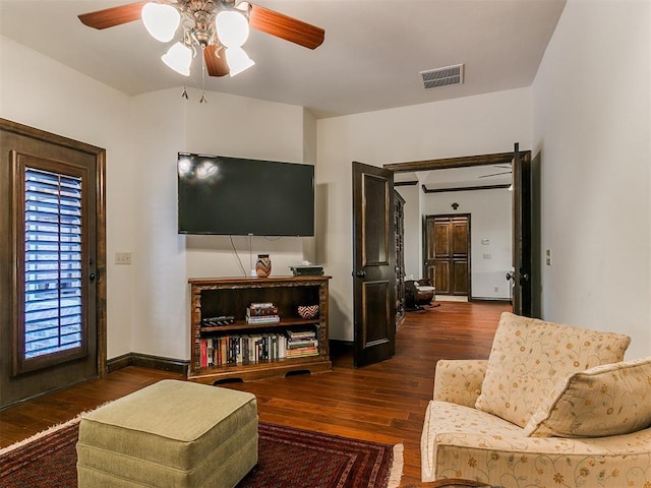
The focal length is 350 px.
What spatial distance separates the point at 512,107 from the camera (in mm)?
3568

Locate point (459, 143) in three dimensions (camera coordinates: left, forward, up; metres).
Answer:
(-1.42, 3.76, 1.07)

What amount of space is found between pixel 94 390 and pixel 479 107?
4472 mm

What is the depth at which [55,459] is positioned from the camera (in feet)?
6.31

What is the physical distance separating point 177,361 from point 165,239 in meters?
1.18

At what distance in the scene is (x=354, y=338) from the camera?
139 inches

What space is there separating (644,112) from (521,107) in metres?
2.49

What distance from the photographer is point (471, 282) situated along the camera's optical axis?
335 inches

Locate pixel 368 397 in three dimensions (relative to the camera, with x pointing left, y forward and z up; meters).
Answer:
(-0.34, 2.79, -1.21)

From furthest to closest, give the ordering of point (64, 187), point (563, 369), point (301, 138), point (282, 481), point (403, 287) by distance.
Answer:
point (403, 287) > point (301, 138) > point (64, 187) > point (282, 481) > point (563, 369)

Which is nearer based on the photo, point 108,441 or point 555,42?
point 108,441

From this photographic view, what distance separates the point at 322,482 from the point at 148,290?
8.53 ft

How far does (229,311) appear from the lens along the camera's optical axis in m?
3.55

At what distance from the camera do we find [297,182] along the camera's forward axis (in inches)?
142

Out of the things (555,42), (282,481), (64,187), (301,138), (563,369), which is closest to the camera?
(563,369)

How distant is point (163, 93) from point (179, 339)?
241 centimetres

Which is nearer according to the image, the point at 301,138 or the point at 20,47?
the point at 20,47

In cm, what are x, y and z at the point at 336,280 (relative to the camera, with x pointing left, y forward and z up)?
(-13, 418, -43)

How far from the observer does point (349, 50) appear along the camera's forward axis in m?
2.81

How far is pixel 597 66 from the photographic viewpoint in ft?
5.82

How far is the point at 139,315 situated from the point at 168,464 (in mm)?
2493

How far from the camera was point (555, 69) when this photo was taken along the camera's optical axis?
100 inches

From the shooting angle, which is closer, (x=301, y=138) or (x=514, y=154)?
(x=514, y=154)
